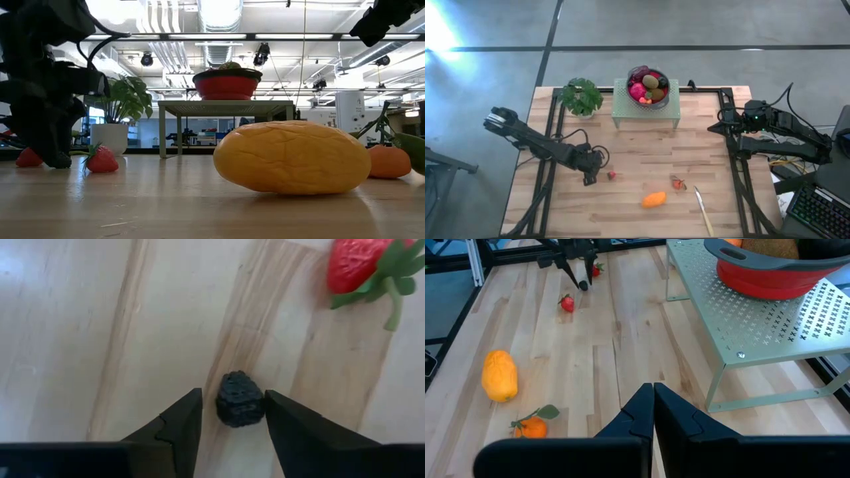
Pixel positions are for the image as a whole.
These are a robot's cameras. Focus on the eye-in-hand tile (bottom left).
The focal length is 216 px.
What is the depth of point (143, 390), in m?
0.11
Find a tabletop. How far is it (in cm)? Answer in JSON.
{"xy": [80, 338], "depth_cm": 11.1}
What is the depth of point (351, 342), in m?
0.11
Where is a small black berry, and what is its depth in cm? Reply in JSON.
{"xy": [240, 398], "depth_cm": 9.4}
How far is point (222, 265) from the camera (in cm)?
11.0
